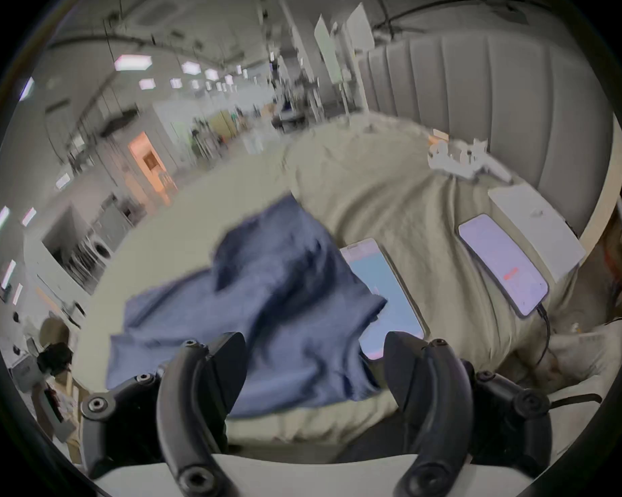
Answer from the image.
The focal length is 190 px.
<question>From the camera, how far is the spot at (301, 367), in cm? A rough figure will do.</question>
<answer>18 cm</answer>
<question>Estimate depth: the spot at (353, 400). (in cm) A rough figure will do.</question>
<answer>15 cm</answer>
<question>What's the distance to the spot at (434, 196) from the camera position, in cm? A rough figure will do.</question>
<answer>28 cm</answer>
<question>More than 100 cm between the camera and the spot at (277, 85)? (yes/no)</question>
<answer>yes</answer>
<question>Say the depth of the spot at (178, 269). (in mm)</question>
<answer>407 mm</answer>
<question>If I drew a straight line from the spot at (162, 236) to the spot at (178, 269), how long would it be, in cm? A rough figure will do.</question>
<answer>36 cm</answer>
